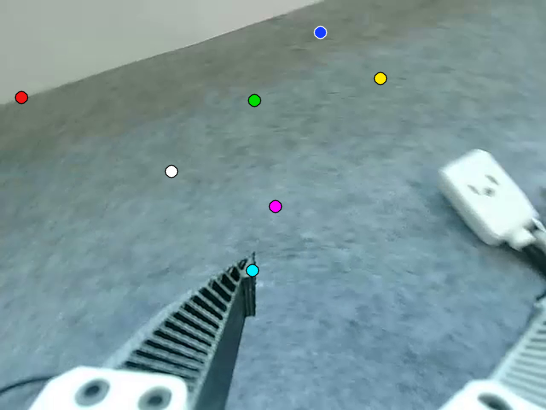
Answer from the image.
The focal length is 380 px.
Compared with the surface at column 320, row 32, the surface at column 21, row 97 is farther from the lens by 8cm.
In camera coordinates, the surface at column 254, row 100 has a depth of 36cm.
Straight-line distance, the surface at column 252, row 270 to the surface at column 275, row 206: 16cm.
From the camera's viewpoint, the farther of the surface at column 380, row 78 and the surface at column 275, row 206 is the surface at column 380, row 78.
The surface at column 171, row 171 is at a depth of 33cm.
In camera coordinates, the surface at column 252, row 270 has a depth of 12cm.
